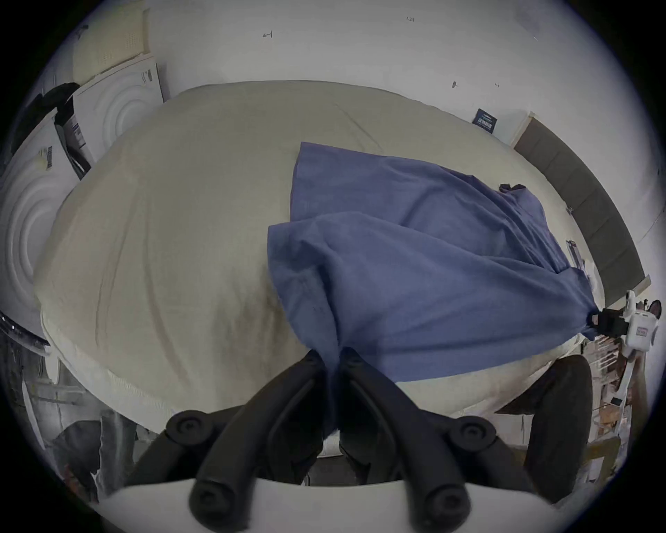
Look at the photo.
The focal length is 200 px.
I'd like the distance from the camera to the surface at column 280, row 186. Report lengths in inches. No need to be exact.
roughly 9in
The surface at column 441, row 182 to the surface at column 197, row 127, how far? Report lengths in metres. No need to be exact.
roughly 0.50m
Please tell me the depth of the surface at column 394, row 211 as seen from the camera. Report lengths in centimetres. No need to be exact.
roughly 22cm
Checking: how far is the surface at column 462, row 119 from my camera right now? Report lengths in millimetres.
roughly 744mm
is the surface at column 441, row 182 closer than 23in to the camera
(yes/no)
yes
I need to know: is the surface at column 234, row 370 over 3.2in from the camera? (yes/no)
yes
